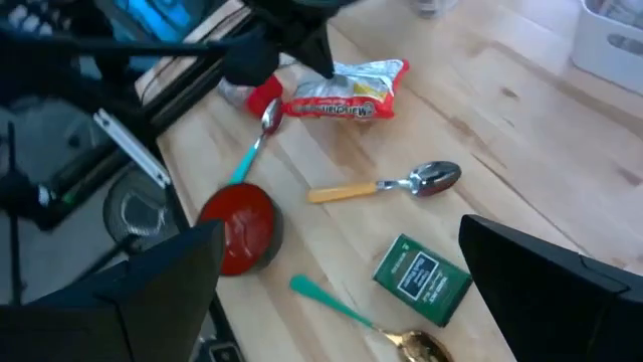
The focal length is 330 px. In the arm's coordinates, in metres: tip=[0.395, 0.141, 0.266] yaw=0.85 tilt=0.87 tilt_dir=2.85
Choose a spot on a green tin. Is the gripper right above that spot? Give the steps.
Green tin: at (422, 277)
Spot straight below the gripper: (443, 289)
Error right in the picture ≈ -0.017 m
Error up in the picture ≈ 0.012 m
Picture right, in the arm's axes = (cos(yaw), sin(yaw)) = (cos(0.85), sin(0.85)) = (0.660, 0.751)
Picture up, in the arm's axes = (-sin(yaw), cos(yaw)) = (-0.751, 0.660)
Move = error right × picture right + error up × picture up = -0.017 × (0.660, 0.751) + 0.012 × (-0.751, 0.660) = (-0.020, -0.005) m
Goal = tip + move = (0.395, 0.141) + (-0.020, -0.005) = (0.375, 0.136) m
Length of the move = √((-0.020)² + (-0.005)²) = 0.021 m
Lined up (within 0.02 m)? 0.021 ≥ 0.02, so no
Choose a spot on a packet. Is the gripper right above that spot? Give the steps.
Packet: at (352, 92)
Spot straight below the gripper: (443, 289)
Error right in the picture ≈ -0.066 m
Error up in the picture ≈ 0.223 m
Picture right, in the arm's axes = (cos(yaw), sin(yaw)) = (cos(0.85), sin(0.85)) = (0.660, 0.751)
Picture up, in the arm's axes = (-sin(yaw), cos(yaw)) = (-0.751, 0.660)
Move = error right × picture right + error up × picture up = -0.066 × (0.660, 0.751) + 0.223 × (-0.751, 0.660) = (-0.211, 0.098) m
Goal = tip + move = (0.395, 0.141) + (-0.211, 0.098) = (0.184, 0.239) m
Length of the move = √((-0.211)² + 0.098²) = 0.233 m
Lined up (within 0.02 m)? 0.233 ≥ 0.02, so no
